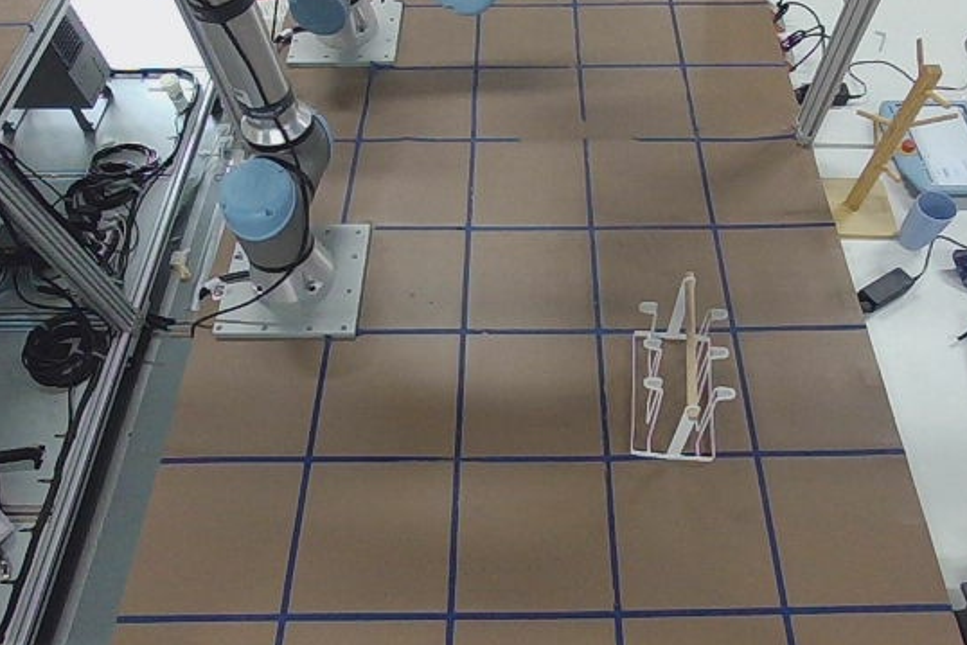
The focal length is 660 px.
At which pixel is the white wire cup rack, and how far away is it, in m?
(669, 403), 1.103 m
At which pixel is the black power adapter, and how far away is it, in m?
(899, 281), 1.301 m
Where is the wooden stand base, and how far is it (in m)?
(865, 203), 1.393 m
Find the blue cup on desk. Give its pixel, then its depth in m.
(931, 211), 1.310 m
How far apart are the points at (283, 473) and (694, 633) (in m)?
0.667
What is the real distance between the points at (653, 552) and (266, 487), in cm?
60.4
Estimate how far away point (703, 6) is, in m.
1.650
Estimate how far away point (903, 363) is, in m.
1.230
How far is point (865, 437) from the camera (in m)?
1.074
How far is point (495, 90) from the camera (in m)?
1.500
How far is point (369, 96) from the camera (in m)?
1.497
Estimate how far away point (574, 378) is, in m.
1.135
